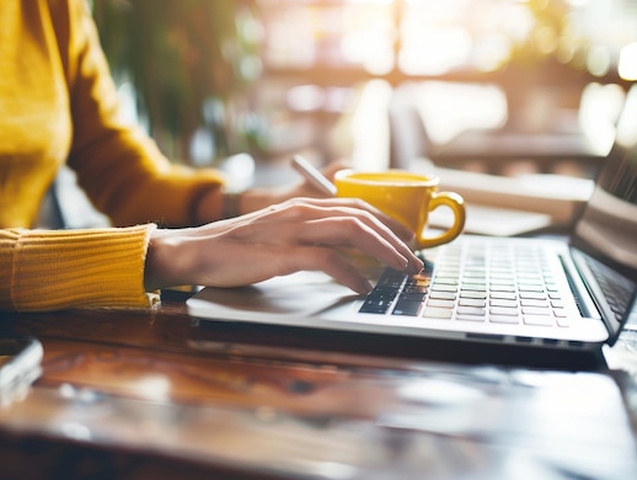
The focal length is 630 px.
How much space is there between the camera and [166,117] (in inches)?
73.1

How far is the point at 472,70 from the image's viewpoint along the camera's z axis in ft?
11.9

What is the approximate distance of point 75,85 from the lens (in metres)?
1.09

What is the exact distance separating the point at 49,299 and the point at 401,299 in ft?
0.96

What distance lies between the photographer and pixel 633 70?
8.60 ft

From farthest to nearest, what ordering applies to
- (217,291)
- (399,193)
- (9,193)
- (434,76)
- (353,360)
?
(434,76) > (9,193) > (399,193) > (217,291) > (353,360)

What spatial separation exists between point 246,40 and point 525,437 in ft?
6.55

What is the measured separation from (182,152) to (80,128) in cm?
90

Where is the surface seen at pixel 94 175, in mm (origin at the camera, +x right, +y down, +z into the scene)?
(-386, -111, 1098)

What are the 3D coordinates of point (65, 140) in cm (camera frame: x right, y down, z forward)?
(-39, -15, 100)

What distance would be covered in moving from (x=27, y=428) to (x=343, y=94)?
443cm

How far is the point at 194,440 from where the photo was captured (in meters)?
0.33

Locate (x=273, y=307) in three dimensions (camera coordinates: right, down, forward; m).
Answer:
(-0.03, 0.05, 0.50)

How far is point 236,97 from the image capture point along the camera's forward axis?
2.16m

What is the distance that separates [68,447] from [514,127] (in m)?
3.47

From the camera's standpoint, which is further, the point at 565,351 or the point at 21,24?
the point at 21,24

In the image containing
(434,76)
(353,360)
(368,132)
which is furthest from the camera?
(368,132)

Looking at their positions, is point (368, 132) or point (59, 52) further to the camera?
point (368, 132)

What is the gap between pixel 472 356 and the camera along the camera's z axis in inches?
17.3

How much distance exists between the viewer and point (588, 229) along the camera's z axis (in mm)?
718

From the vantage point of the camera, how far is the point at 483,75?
3.55m

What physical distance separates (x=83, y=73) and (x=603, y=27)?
3.36 meters
